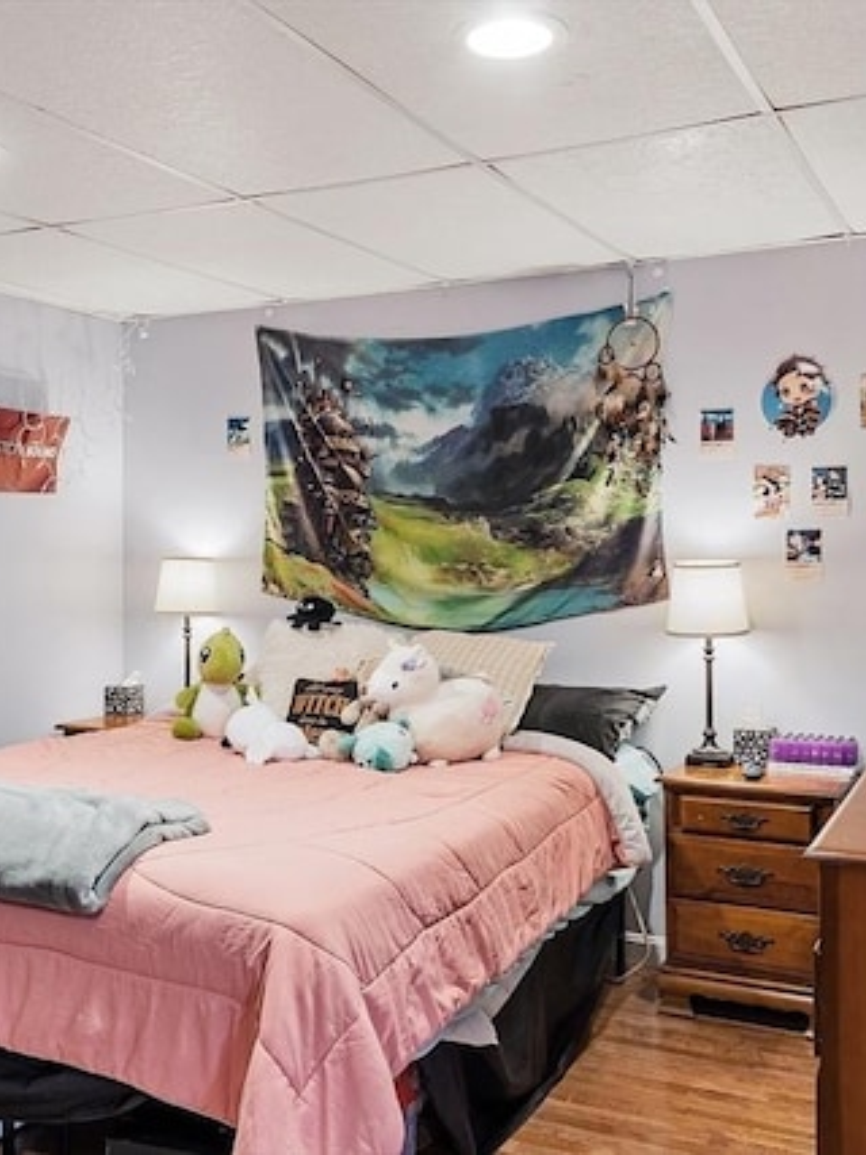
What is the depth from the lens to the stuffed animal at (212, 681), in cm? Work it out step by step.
Opposite edges: (233, 631), (181, 739)
Physical size across the line of sight ~ 38.0 cm
Apparent size = sqrt((233 - 181)**2 + (739 - 631)**2) = 120 px
Focal length ~ 1270 px
Distance = focal length * physical size / apparent size = 1270 * 38.0 / 120 = 402.2 cm
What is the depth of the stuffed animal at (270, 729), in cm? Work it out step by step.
Opposite edges: (241, 704), (314, 757)
Physical size across the line of sight ~ 26.3 cm
Apparent size = sqrt((314 - 241)**2 + (757 - 704)**2) = 90 px
Distance = focal length * physical size / apparent size = 1270 * 26.3 / 90 = 371.1 cm
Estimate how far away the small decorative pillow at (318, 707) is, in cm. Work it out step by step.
Opposite edges: (290, 697), (358, 697)
Physical size across the line of sight ~ 20.4 cm
Apparent size = 358 - 290 = 68 px
Distance = focal length * physical size / apparent size = 1270 * 20.4 / 68 = 381.0 cm
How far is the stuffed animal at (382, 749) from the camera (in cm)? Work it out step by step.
Opposite edges: (349, 746), (414, 746)
Physical size across the line of sight ~ 18.1 cm
Apparent size = 414 - 349 = 65 px
Distance = focal length * physical size / apparent size = 1270 * 18.1 / 65 = 353.6 cm
